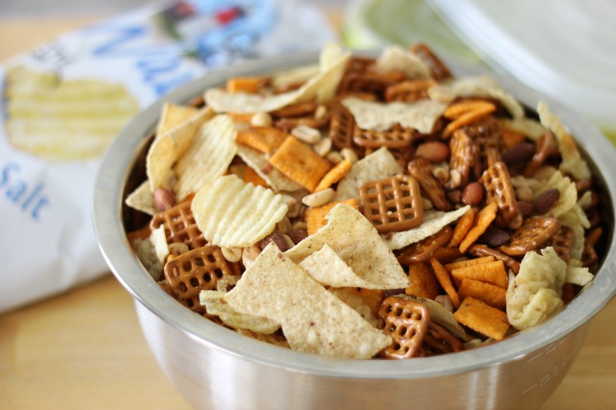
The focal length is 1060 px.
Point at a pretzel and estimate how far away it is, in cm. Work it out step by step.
Pixel: (195, 274)
Opposite edges: (172, 293), (222, 252)
Size in pixels = sqrt((222 - 172)^2 + (293 - 252)^2) = 65 px
Physical size: about 2.9 cm
Distance = focal length * physical size / size in pixels = 1060 * 2.9 / 65 = 47.3 cm
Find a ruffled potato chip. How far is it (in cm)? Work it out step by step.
Pixel: (236, 211)
Opposite edges: (192, 211), (286, 212)
Size in pixels = sqrt((286 - 192)^2 + (212 - 211)^2) = 94 px
Physical size: about 4.4 cm
Distance = focal length * physical size / size in pixels = 1060 * 4.4 / 94 = 49.6 cm
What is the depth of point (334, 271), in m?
0.455
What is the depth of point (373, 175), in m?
0.507
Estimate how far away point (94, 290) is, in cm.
59.2
